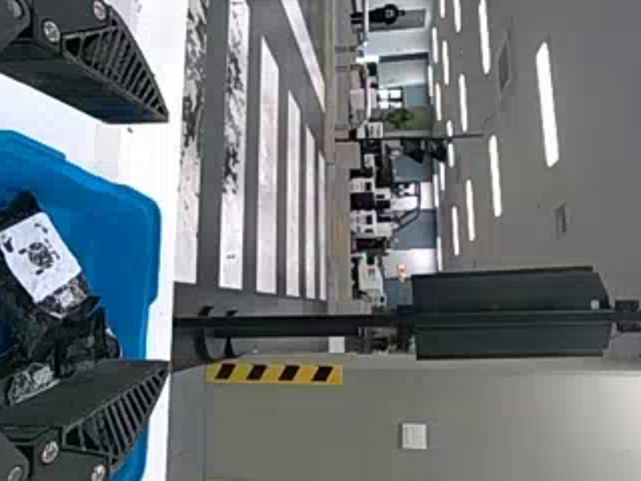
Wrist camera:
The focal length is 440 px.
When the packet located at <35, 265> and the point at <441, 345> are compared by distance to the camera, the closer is the packet located at <35, 265>.
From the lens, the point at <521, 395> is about 2.22 meters away.
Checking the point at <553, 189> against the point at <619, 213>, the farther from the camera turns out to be the point at <553, 189>.
